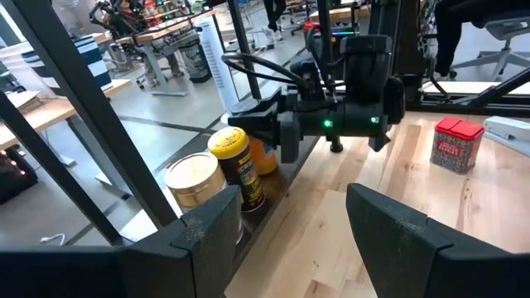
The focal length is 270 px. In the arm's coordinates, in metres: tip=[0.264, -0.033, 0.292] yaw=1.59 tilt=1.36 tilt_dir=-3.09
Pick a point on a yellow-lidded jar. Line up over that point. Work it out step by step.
Yellow-lidded jar: at (228, 147)
Where the gripper would land: below the image
Gap right in the image ≈ -0.070 m
Gap up in the image ≈ 0.184 m
Image right, in the arm's axes = (cos(yaw), sin(yaw)) = (cos(1.59), sin(1.59)) = (-0.019, 1.000)
Image up, in the arm's axes = (-sin(yaw), cos(yaw)) = (-1.000, -0.019)
Move = gap right × image right + gap up × image up = -0.070 × (-0.019, 1.000) + 0.184 × (-1.000, -0.019) = (-0.183, -0.073) m
Goal = tip + move = (0.264, -0.033) + (-0.183, -0.073) = (0.081, -0.106) m
Distance to move = √((-0.183)² + (-0.073)²) = 0.197 m
Lined up already (within 0.02 m)? 0.197 ≥ 0.02, so no
